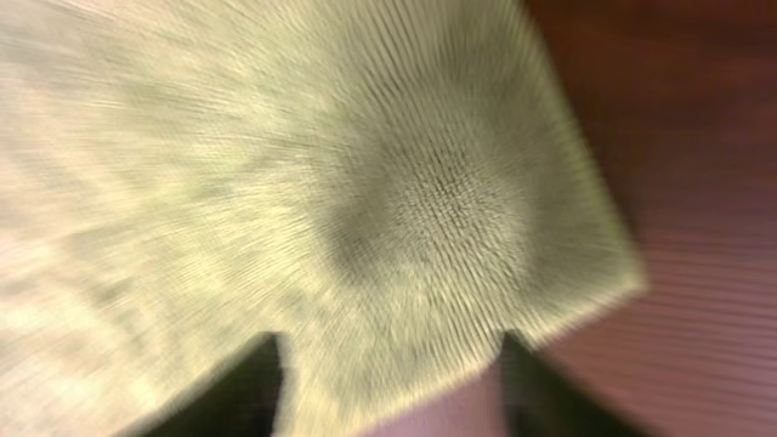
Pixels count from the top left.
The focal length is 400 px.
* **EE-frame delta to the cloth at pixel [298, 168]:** left 1.1 inches, then up 1.3 inches, then forward 1.8 inches
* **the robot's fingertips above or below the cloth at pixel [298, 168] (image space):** below
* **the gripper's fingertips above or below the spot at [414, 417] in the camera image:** above
